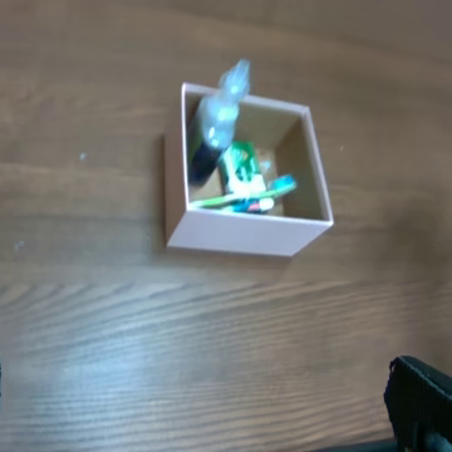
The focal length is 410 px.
The side offset from the fingertips to the bottle works out to 0.9 inches to the right.
Counting only the direction the gripper points, the bottle is ahead of the jaw tips by 16.9 inches.
